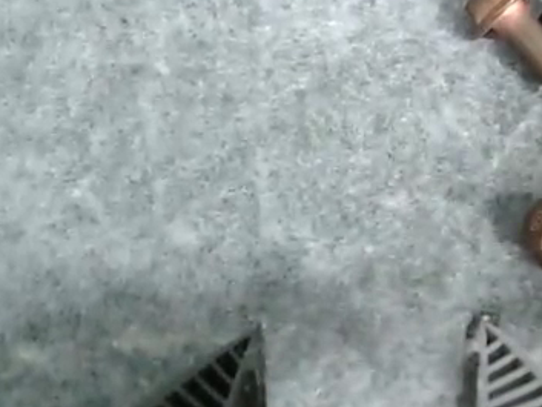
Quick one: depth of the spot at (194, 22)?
189 mm
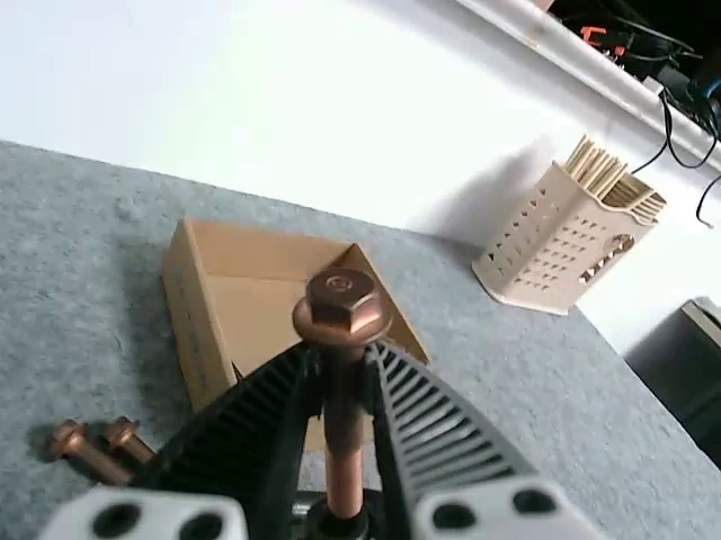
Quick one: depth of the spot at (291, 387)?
109 mm
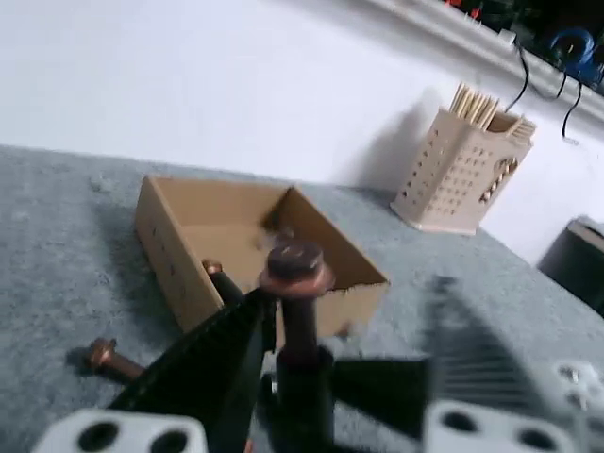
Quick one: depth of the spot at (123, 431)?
71 mm
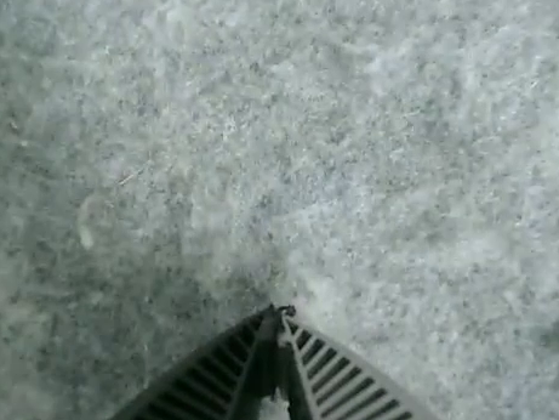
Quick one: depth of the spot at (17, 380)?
140 mm
